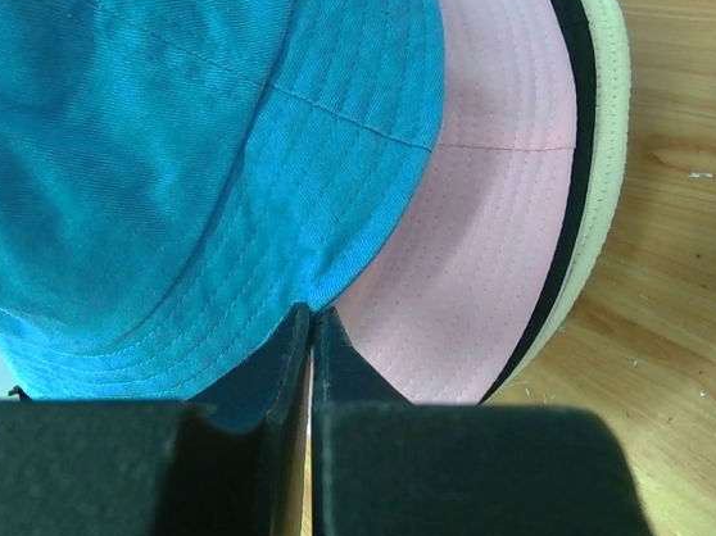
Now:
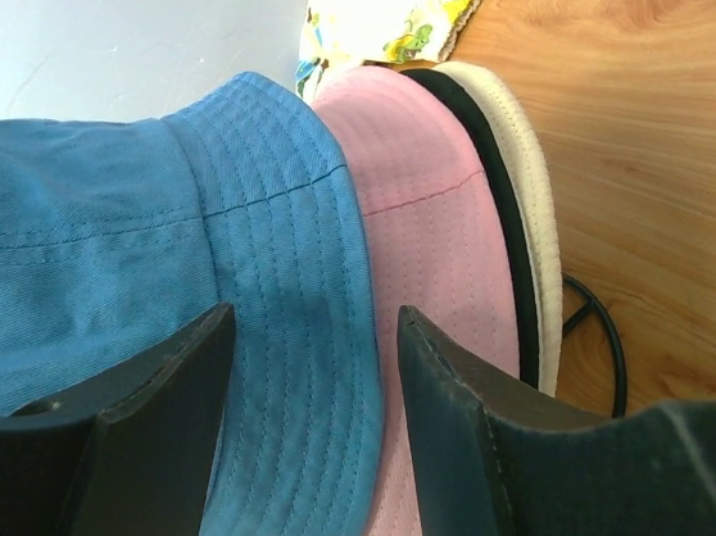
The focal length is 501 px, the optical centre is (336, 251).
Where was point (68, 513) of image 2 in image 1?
on the gripper
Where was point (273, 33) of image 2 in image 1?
out of view
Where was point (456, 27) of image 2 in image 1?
out of view
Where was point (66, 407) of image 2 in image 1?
on the gripper
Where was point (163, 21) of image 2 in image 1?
out of view
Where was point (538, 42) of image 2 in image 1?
out of view
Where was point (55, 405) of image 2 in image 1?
on the gripper
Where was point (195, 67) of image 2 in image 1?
out of view
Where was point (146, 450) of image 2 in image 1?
on the gripper
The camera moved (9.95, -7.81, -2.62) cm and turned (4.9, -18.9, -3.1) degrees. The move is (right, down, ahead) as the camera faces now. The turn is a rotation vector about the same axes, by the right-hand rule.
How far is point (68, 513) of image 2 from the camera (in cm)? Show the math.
In image 1: it moves with the camera, so can't triangulate
Depth by eye ~ 6.0 cm
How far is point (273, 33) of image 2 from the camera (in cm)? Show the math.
In image 1: out of view, so can't triangulate
Depth by eye ~ 69.6 cm
